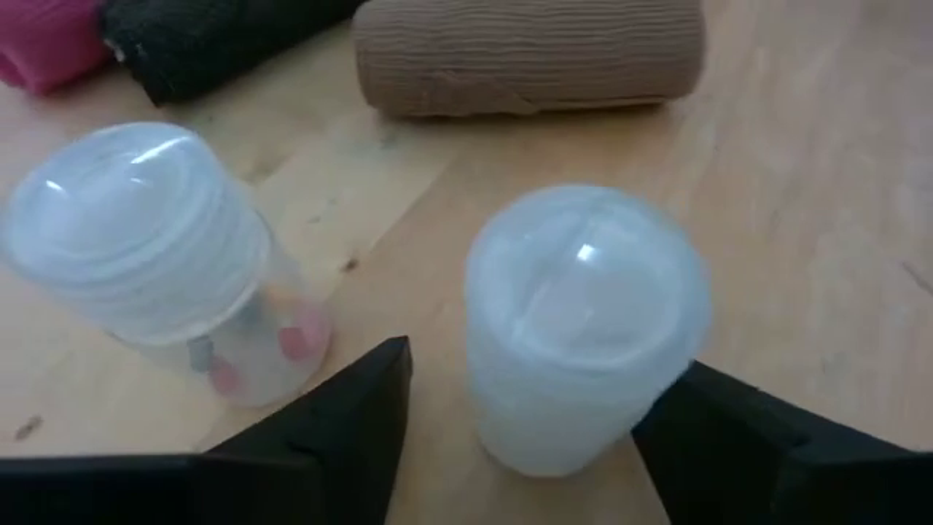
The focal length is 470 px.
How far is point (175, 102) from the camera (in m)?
0.173
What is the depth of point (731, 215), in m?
0.146
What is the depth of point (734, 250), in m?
0.139
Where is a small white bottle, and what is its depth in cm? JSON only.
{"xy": [134, 231], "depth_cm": 7.2}
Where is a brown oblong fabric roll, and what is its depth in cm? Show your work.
Pixel: (458, 57)
Edge pixels: (357, 57), (701, 57)
Apparent size = 701 - 357 = 344 px
Physical size: about 10.6 cm
Depth = focal length * physical size / apparent size = 470 * 10.6 / 344 = 14.5 cm
